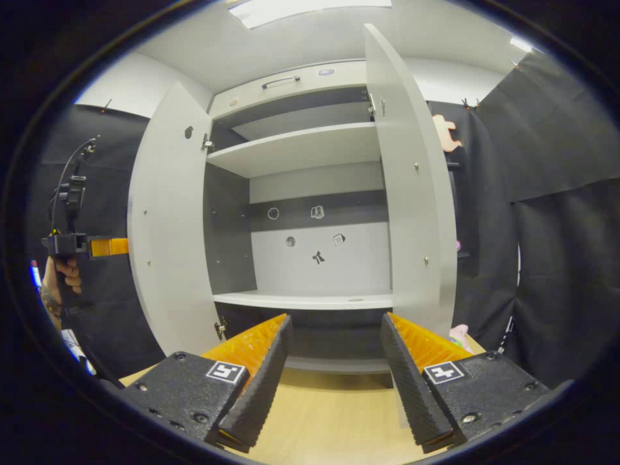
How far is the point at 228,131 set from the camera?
555mm

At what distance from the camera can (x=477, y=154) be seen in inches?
27.02

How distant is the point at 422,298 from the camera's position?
172mm

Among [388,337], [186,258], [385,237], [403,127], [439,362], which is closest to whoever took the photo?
[439,362]

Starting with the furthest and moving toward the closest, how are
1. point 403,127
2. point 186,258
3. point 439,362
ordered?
point 186,258 > point 403,127 > point 439,362

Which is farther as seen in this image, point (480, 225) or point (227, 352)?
point (480, 225)

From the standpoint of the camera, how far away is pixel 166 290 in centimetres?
33.3

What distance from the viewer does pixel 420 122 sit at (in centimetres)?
13.1

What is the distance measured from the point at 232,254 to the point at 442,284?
57.6 cm

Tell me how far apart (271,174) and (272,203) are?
119 millimetres

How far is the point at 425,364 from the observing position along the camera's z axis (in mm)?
69

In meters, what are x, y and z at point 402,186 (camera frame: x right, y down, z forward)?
(0.115, -0.066, 0.237)

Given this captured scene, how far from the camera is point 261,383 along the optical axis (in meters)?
0.07

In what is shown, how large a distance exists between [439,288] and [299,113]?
618 mm

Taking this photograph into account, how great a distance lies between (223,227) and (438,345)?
58.8 cm

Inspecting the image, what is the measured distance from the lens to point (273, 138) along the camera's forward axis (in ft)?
1.43

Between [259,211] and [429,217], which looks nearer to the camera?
[429,217]

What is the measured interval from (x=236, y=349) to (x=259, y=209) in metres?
0.66

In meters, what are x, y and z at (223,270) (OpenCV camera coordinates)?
(-0.248, 0.118, 0.540)

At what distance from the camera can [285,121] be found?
0.56 meters

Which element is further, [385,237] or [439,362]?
[385,237]

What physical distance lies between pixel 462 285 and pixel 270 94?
1099 millimetres

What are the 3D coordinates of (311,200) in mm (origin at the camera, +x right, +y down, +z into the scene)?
(4, -120, 676)
